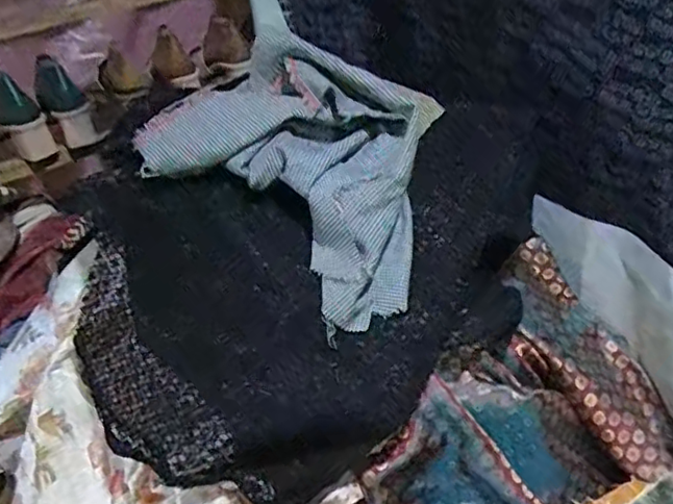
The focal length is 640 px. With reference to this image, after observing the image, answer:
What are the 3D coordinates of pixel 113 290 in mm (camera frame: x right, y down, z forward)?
(-253, 43, 728)

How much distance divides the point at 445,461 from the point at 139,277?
1.310 feet

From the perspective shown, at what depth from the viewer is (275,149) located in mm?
678

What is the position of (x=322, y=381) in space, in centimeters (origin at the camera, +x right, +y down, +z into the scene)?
(-1.4, 13.1, 64.9)

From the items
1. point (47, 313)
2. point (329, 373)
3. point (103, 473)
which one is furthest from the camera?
point (47, 313)

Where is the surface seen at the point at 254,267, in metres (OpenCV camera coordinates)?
(-0.089, 0.017, 0.702)

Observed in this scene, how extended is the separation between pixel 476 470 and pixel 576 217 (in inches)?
14.50

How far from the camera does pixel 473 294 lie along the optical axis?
734mm

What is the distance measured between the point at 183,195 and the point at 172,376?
7.77 inches

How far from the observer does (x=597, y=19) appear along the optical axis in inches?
28.44

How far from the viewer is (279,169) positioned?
26.41 inches

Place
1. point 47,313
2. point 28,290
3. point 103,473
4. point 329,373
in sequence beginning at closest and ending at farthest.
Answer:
point 329,373 < point 103,473 < point 47,313 < point 28,290

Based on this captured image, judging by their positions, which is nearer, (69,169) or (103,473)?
(103,473)

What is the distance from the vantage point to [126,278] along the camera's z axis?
72.2 cm

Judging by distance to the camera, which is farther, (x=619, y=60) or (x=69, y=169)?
(x=69, y=169)

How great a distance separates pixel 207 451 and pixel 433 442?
9.83 inches

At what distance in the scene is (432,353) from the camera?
2.197ft

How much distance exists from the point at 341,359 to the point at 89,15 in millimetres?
943

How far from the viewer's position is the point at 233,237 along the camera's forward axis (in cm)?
71.2

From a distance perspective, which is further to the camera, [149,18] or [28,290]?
[149,18]

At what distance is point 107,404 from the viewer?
0.70 meters

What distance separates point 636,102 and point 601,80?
53 mm

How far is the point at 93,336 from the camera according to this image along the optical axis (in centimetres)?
73.0
